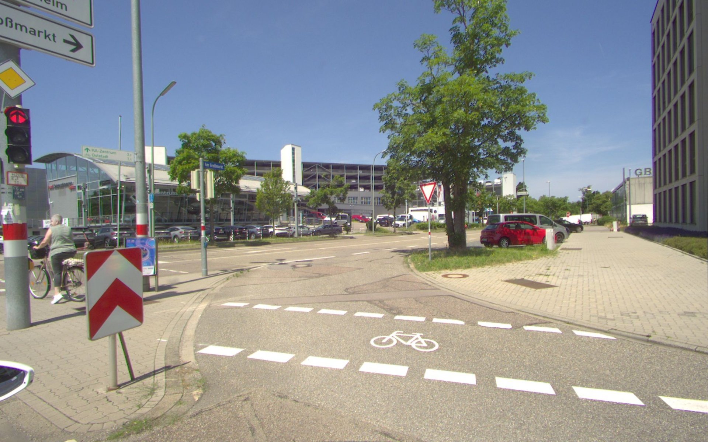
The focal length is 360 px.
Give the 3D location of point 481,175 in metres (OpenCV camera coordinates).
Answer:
(4.99, -1.96, 14.24)

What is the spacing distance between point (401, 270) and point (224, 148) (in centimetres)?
1850

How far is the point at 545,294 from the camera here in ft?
25.9

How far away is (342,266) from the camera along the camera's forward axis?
44.1 ft

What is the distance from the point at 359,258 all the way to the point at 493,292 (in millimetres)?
8628

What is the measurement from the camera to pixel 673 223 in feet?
107

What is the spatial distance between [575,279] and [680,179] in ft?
99.1

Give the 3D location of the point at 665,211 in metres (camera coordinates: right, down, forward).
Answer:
(31.37, -1.56, 36.51)

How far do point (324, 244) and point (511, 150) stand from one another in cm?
1560

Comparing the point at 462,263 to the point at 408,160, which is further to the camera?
the point at 408,160

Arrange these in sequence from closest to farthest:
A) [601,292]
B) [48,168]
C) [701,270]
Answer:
[601,292], [701,270], [48,168]

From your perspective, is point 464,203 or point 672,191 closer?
point 464,203

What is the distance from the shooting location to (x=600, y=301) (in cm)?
707

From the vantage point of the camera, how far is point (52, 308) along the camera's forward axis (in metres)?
6.79

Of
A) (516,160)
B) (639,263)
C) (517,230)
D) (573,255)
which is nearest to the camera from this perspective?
(639,263)

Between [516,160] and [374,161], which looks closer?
[516,160]

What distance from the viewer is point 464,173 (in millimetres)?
14588

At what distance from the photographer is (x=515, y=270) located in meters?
11.1

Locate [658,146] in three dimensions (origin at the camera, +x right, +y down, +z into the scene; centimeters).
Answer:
(3265, -847, 3894)

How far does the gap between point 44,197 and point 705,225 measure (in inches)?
3324

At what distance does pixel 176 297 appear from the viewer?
7889 millimetres

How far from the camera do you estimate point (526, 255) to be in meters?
14.0

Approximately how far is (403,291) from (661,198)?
43934 mm
